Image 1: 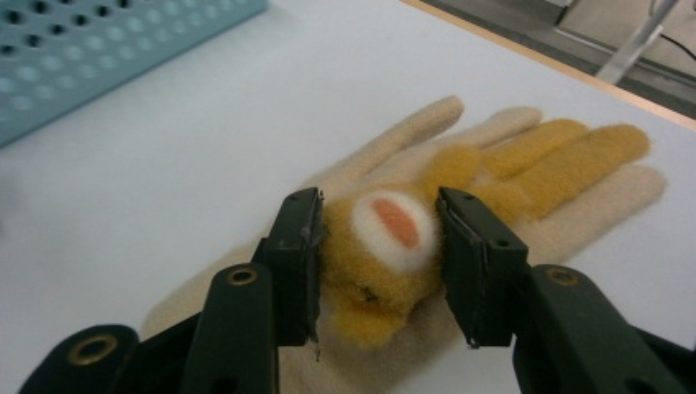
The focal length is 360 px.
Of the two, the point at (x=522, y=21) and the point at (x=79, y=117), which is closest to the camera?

the point at (x=79, y=117)

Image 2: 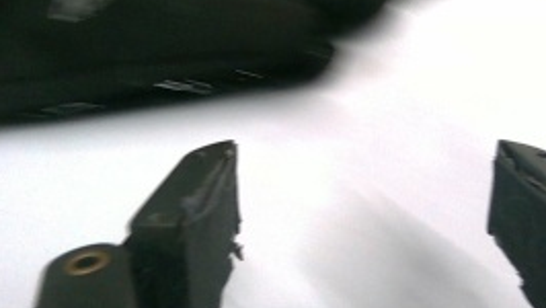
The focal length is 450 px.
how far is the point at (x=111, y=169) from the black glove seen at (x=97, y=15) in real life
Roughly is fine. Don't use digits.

five centimetres

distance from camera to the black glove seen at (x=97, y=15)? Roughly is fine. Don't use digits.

fifteen centimetres

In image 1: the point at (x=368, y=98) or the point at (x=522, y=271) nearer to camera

the point at (x=522, y=271)

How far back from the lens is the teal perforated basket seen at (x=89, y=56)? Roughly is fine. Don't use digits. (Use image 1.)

twenty-five centimetres

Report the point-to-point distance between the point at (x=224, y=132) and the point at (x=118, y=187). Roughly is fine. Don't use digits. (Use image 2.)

four centimetres

